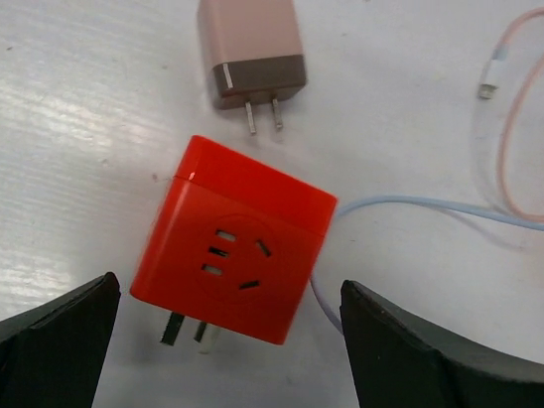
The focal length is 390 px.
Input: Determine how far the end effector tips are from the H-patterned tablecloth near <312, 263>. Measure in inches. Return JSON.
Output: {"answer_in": null}
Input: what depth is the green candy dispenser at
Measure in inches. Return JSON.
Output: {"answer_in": null}
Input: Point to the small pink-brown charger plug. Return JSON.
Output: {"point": [253, 50]}
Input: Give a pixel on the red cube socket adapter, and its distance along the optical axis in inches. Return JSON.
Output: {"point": [245, 228], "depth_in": 5.2}
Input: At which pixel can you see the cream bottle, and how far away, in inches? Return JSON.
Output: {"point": null, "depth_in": null}
